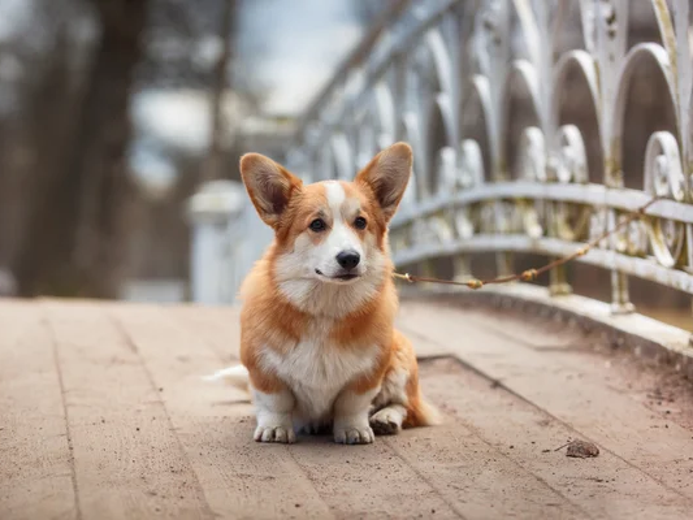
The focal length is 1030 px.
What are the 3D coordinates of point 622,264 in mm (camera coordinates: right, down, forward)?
(1074, 18, 4011)

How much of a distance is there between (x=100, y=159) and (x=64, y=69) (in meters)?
8.19

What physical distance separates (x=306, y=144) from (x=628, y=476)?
5556mm

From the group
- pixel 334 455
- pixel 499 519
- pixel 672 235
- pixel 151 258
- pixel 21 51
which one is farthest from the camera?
pixel 151 258

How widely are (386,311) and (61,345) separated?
6.07 ft

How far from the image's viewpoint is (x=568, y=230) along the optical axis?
4579mm

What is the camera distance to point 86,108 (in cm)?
1357

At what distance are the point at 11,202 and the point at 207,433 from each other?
111ft

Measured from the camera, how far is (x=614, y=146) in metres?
4.11

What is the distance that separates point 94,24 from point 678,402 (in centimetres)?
1417

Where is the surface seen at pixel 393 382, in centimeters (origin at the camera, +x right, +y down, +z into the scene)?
(15, 39, 322)

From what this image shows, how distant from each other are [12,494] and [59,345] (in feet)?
6.79

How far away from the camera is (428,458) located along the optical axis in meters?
2.81

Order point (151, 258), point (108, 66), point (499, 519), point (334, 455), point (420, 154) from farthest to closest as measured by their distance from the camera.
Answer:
1. point (151, 258)
2. point (108, 66)
3. point (420, 154)
4. point (334, 455)
5. point (499, 519)

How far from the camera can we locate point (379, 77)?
6.45 metres

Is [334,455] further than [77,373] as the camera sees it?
No

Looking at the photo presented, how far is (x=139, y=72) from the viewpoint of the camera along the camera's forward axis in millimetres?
15074

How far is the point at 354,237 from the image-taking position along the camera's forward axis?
2977 millimetres

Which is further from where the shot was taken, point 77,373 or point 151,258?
point 151,258

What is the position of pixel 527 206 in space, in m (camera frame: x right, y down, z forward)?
(0.86, -0.26, 4.92)

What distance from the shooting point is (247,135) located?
8.65 m

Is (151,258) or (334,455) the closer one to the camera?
(334,455)

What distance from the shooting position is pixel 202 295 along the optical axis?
9.39 metres
